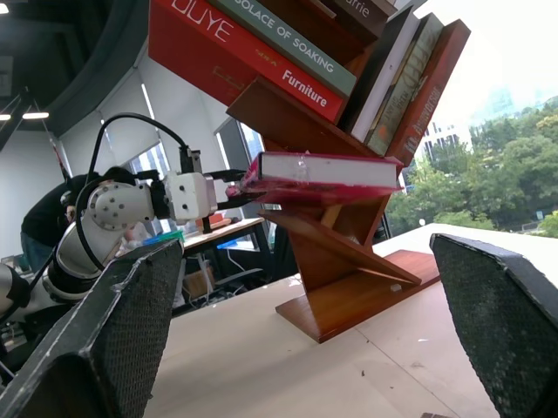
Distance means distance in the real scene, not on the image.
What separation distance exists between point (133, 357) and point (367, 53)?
19.24 inches

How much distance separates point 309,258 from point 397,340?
0.235 meters

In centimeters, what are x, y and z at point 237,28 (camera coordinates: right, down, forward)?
(-4.3, -20.4, 38.3)

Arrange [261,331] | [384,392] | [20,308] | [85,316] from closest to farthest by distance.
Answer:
1. [85,316]
2. [384,392]
3. [20,308]
4. [261,331]

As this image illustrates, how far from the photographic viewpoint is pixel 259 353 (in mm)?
466

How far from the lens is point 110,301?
0.065 m

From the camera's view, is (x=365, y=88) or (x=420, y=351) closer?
(x=420, y=351)

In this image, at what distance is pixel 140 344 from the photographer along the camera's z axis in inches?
2.84

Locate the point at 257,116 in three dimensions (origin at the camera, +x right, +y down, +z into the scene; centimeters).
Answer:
(-2.6, -13.5, 49.6)

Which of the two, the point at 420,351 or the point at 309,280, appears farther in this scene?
the point at 309,280

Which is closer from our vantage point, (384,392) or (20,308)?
(384,392)

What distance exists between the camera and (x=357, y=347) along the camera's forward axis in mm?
406

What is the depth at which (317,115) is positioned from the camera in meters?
0.442

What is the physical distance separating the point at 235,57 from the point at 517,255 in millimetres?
376

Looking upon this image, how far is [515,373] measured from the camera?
6.7 centimetres

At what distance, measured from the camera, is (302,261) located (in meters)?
0.603

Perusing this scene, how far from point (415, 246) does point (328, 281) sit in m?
0.204

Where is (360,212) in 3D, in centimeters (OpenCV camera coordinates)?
(12.3, 0.5, 50.0)

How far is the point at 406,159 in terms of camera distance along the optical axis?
1.501 ft

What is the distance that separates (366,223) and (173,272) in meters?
0.419

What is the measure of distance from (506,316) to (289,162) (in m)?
0.250

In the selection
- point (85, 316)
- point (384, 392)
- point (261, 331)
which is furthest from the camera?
point (261, 331)

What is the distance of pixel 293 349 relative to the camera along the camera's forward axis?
1.470ft
